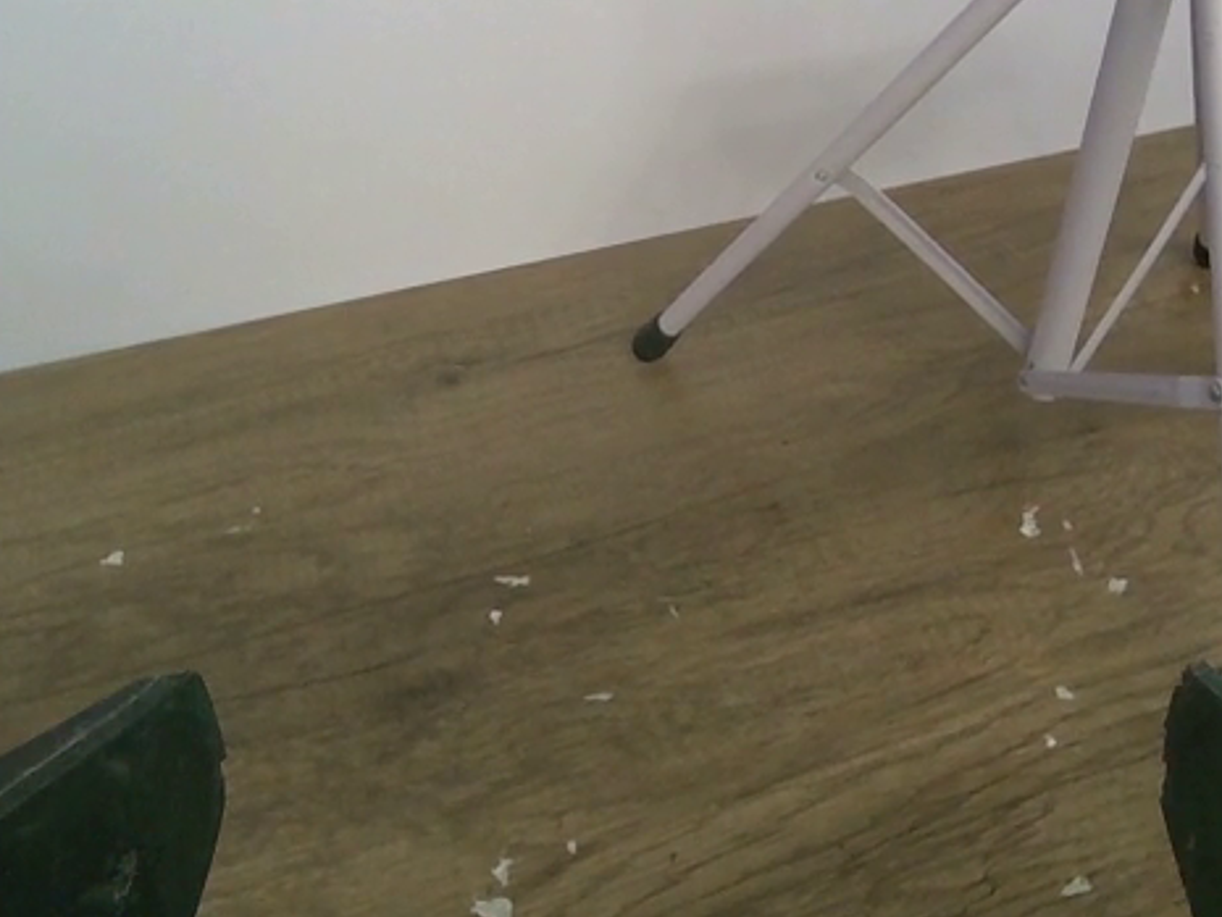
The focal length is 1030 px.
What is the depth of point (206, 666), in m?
0.421
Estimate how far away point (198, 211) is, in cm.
55.1
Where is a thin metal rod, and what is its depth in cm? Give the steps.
Location: (871, 198)
Edges: (846, 173), (1026, 342)
Apparent span = √((1026 - 846)² + (342 - 173)²) = 247 px
True span ≈ 11.9 cm
Depth = focal length · true span / apparent span = 1030 · 11.9 / 247 = 49.6 cm
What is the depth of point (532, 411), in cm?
53.4
